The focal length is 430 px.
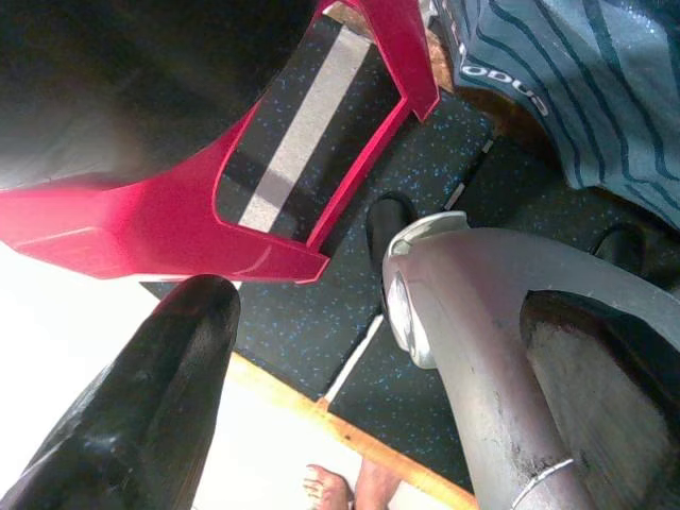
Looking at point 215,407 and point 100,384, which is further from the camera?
point 215,407

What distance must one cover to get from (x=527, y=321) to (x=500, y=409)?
0.094 feet

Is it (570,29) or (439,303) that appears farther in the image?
(570,29)

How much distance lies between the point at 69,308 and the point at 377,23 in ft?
2.349

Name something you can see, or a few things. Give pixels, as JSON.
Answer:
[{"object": "red stool", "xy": [159, 214]}]

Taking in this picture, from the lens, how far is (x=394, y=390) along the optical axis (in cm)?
65.0

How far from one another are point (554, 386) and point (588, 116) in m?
0.403

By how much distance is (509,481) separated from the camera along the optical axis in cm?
10.2

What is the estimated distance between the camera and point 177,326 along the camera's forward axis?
0.235ft

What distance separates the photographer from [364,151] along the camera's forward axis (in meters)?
0.569

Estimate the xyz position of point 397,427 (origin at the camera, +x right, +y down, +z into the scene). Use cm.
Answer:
(8.3, 26.7, 66.8)

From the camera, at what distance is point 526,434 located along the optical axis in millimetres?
106

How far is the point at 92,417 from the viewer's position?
56 millimetres

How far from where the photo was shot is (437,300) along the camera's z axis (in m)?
0.186

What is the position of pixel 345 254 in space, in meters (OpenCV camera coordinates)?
(0.003, 0.000, 0.617)

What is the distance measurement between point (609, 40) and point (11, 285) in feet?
2.954

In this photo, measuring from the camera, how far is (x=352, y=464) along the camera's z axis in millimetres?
946

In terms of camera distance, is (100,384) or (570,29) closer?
(100,384)
